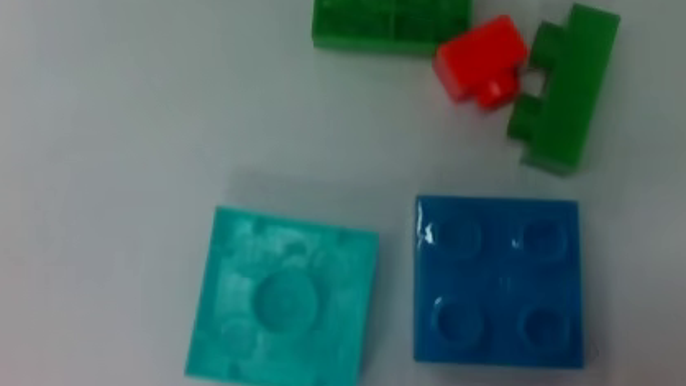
viewer distance to the blue square block located at (496,303): 0.185 m.
viewer distance to the teal square block located at (283,303): 0.185 m.
width across the blue square block located at (496,303): 0.031 m.
